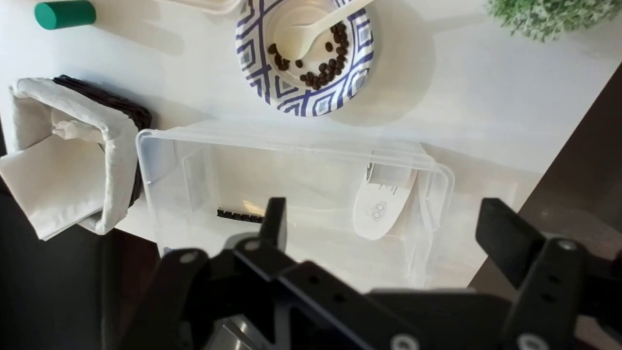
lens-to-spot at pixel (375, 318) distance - 7.4 cm
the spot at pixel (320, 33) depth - 41.0 cm
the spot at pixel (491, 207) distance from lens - 15.0 cm
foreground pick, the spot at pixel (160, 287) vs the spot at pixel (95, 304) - The spot at pixel (160, 287)
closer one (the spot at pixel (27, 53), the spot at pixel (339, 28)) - The spot at pixel (339, 28)
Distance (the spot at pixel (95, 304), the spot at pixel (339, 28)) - 130.7 cm
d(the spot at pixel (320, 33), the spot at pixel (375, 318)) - 38.8 cm
